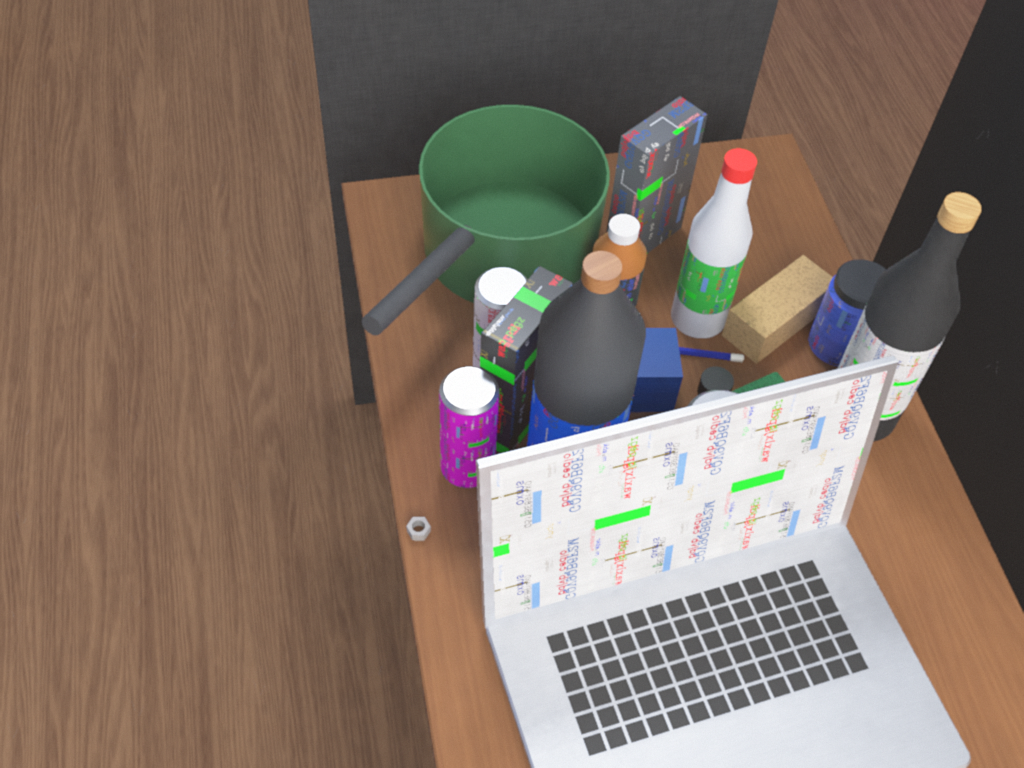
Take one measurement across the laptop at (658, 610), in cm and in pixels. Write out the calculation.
True size ≈ 36.1 cm
Opposite edges: (489, 641), (870, 572)
Size in pixels = sqrt((870 - 489)^2 + (641 - 572)^2) = 387 px
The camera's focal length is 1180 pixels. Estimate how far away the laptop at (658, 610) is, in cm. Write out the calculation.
Distance from the camera = focal length * true size / size in pixels = 1180 * 36.1 / 387 = 110.1 cm
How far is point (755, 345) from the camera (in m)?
1.23
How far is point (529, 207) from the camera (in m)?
1.36
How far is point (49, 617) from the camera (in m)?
1.76
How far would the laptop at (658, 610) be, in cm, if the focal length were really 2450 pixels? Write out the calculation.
Distance from the camera = focal length * true size / size in pixels = 2450 * 36.1 / 387 = 228.5 cm
